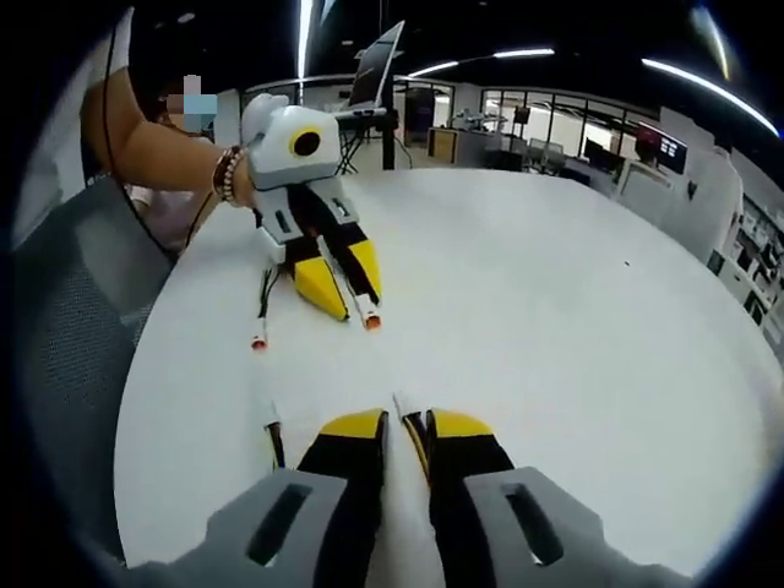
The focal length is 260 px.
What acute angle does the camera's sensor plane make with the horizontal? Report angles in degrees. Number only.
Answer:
51
